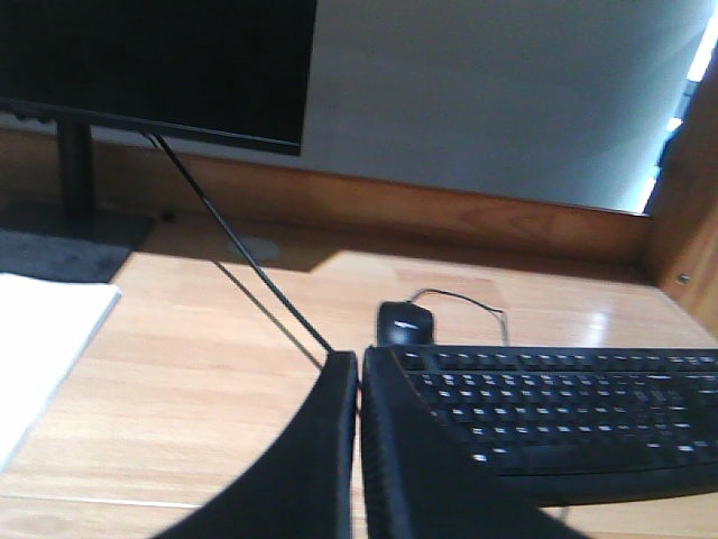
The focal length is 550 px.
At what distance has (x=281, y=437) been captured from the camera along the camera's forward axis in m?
0.081

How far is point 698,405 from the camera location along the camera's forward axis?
0.529 meters

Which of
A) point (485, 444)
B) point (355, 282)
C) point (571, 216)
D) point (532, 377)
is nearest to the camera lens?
point (485, 444)

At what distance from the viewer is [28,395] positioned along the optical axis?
0.422 meters

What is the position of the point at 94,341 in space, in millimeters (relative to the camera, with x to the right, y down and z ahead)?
(-238, 83, 497)

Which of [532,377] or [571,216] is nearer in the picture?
[532,377]

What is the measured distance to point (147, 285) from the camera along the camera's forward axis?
1.962ft

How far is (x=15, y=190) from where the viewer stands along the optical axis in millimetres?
747

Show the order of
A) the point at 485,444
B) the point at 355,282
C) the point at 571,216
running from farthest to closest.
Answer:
the point at 571,216, the point at 355,282, the point at 485,444

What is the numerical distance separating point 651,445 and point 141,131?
0.557 meters

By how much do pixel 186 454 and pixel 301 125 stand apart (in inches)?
13.08

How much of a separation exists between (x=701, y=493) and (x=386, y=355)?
1.590ft

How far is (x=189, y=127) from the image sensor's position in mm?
563

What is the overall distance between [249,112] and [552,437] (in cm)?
41.6

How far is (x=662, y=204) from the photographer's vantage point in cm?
85.5

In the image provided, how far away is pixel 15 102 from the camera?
0.542m

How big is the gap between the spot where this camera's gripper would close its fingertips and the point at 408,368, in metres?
0.391

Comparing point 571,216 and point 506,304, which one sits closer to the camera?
point 506,304

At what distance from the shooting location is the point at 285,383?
0.492 m

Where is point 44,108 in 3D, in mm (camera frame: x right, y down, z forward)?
(-312, -139, 546)

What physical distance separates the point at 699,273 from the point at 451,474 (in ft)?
2.744

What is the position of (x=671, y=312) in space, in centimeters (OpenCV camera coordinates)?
(42.7, 8.7, 75.8)

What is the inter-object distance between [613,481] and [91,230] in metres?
0.610

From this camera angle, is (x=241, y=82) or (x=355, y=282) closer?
(x=241, y=82)

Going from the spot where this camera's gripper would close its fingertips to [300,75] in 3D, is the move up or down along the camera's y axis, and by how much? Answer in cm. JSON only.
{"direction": "up", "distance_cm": 20.5}

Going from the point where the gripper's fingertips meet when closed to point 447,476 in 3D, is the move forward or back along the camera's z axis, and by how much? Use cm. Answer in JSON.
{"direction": "back", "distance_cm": 5.0}

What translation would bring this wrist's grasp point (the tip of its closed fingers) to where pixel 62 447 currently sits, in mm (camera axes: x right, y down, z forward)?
(-208, 108, 265)
